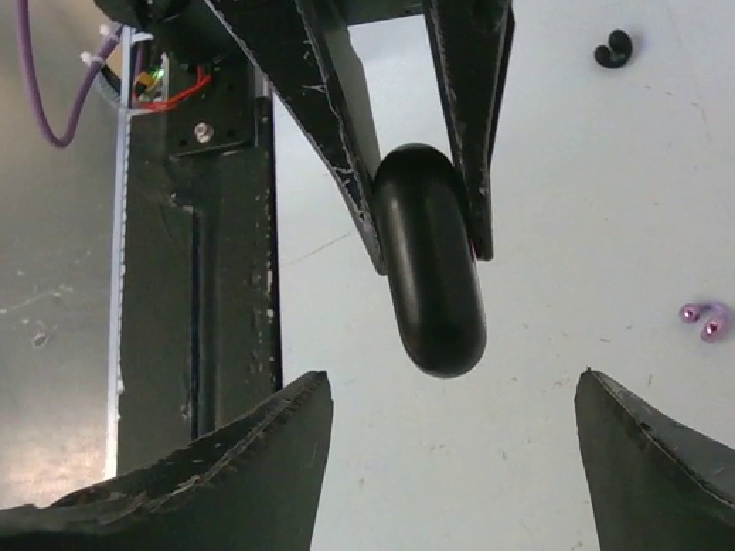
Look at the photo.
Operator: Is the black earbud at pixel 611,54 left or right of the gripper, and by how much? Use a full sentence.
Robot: The arm's lateral step to align the jaws with the black earbud at pixel 611,54 is 10.9 centimetres to the right.
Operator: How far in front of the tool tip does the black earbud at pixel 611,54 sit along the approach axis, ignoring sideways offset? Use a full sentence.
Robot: Along where the gripper points, the separation between its tips and the black earbud at pixel 611,54 is 33.0 centimetres.
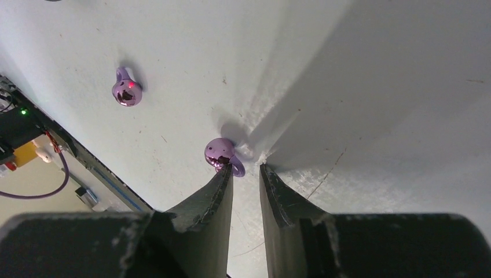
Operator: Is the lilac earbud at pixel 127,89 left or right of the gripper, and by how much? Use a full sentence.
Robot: The arm's lateral step to align the jaws with the lilac earbud at pixel 127,89 is 8.2 centimetres to the left.
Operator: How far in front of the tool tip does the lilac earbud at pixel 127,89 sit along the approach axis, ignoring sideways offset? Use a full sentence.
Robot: Along where the gripper points, the separation between its tips and the lilac earbud at pixel 127,89 is 5.2 centimetres.
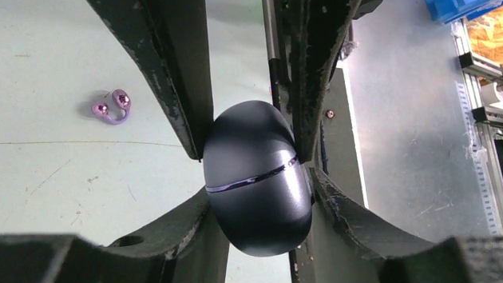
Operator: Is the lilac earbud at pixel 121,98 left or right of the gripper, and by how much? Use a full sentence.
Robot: The arm's lateral step to align the jaws with the lilac earbud at pixel 121,98 is 12.5 centimetres to the left.
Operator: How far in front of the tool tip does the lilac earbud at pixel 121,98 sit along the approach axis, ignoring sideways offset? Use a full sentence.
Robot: Along where the gripper points, the separation between its tips and the lilac earbud at pixel 121,98 is 12.3 centimetres.
